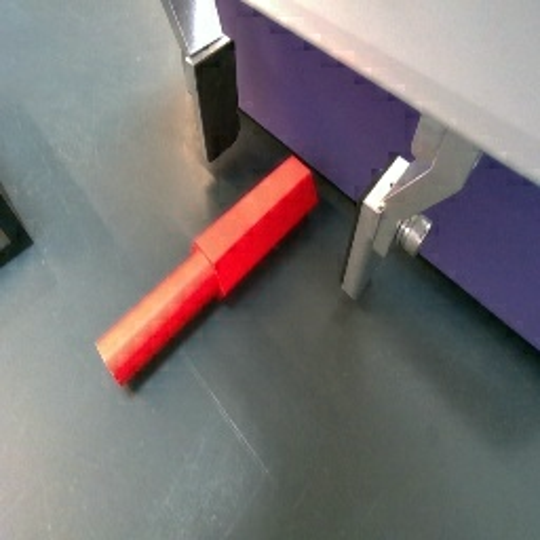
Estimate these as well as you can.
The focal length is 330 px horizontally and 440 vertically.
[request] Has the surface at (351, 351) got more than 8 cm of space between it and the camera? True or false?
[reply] True.
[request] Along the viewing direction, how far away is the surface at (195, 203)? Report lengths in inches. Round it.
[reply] 6 in.
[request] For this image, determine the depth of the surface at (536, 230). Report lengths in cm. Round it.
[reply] 11 cm.
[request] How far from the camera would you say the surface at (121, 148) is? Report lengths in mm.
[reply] 182 mm.
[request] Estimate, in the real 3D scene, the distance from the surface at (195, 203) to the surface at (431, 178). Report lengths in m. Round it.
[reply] 0.11 m.
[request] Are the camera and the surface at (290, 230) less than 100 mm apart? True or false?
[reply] False.
